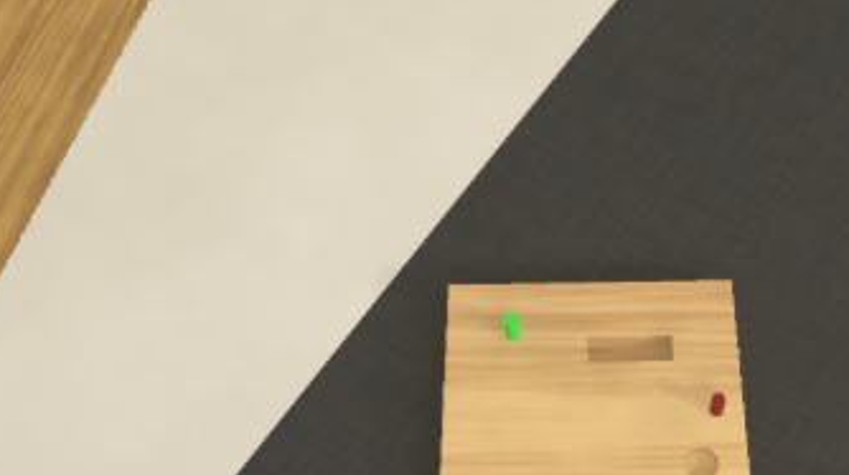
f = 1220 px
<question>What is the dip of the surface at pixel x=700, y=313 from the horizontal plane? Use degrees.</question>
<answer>0</answer>
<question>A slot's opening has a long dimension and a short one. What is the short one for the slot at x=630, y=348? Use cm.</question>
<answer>0.9</answer>
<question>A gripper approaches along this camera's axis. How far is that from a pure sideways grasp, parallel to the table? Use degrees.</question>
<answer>57</answer>
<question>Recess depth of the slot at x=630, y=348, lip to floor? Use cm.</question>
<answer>0.8</answer>
